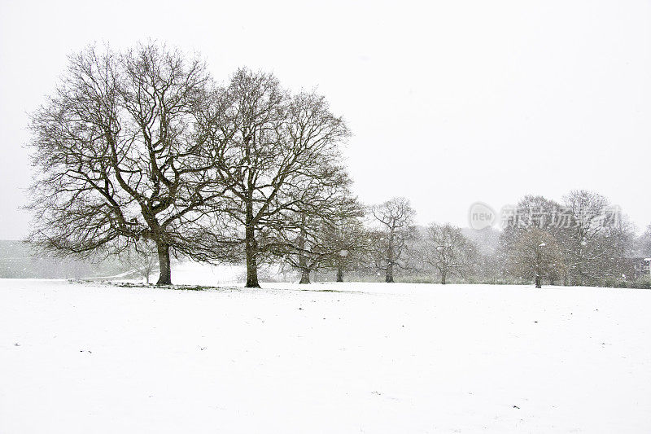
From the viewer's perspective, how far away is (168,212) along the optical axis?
20.2 metres

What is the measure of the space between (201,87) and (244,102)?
232 centimetres

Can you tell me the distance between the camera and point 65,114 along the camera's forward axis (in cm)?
1803

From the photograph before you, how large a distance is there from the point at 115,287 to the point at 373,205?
34.1 meters

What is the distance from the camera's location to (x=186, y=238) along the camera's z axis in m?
19.1

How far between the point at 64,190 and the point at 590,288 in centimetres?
4171

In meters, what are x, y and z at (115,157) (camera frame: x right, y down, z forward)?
(-10.04, -2.85, 17.97)

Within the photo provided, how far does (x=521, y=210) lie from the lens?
2218 inches

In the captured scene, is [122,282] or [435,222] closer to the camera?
[122,282]

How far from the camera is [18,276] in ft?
204

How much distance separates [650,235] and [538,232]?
47.3 m

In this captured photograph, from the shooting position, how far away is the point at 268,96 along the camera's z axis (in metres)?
21.5

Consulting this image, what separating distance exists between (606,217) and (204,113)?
5127 centimetres

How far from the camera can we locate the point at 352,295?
71.1 ft

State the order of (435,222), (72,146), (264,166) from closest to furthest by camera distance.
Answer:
(72,146)
(264,166)
(435,222)

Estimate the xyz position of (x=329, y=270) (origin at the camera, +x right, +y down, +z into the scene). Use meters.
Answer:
(0.31, 3.67, 25.64)

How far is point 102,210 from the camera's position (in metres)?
18.2

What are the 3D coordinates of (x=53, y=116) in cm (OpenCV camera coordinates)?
(-1272, -472, 1753)

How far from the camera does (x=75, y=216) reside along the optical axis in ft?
58.5

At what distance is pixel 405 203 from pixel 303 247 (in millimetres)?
25771

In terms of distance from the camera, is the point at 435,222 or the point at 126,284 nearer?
the point at 126,284

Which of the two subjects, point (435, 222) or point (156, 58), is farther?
point (435, 222)

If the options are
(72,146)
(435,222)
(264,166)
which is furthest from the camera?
(435,222)
